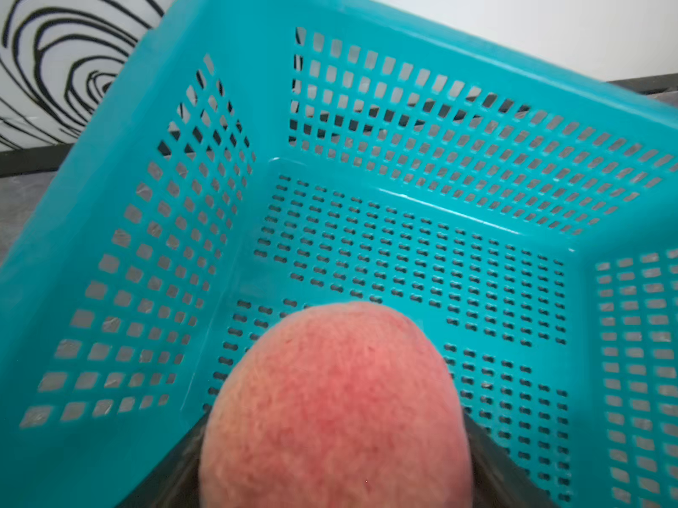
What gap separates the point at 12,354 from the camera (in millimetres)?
81

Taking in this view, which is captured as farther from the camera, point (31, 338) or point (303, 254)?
point (303, 254)

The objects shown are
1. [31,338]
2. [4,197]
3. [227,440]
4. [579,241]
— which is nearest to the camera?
[227,440]

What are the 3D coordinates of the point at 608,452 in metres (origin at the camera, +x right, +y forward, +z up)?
(0.179, 0.192, -0.124)

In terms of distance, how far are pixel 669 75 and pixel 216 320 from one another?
609 millimetres

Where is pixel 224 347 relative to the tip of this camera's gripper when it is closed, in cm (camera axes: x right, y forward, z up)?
(-7.4, 9.2, -0.7)

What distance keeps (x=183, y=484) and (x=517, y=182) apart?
0.253m

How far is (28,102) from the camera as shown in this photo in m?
0.201

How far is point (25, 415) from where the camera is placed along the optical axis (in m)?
0.084

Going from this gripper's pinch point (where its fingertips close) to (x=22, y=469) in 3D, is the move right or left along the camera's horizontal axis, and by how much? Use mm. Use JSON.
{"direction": "left", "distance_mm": 96}

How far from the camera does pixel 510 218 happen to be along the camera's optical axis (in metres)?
0.241

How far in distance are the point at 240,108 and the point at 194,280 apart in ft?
0.346

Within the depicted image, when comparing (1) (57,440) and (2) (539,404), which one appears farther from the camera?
(2) (539,404)

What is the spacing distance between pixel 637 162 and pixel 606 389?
0.145 metres

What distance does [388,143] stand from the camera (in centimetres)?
20.9

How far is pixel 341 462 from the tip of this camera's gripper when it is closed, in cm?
4.3

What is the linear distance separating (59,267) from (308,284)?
0.448ft

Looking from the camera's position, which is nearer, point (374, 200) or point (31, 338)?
point (31, 338)

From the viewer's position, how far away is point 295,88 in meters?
0.194

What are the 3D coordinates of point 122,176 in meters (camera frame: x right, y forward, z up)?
(-0.083, 0.107, 0.028)

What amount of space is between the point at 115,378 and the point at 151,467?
0.053 m

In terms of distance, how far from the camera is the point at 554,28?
28.0 cm

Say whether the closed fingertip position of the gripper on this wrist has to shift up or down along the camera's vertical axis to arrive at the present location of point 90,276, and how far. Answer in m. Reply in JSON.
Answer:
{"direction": "up", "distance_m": 0.044}

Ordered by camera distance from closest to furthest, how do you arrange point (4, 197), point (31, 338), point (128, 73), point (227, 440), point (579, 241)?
point (227, 440)
point (31, 338)
point (128, 73)
point (4, 197)
point (579, 241)

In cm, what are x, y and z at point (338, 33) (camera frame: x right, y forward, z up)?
(0.0, 15.8, 11.4)

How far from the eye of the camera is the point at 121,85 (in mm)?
113

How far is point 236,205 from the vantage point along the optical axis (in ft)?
0.652
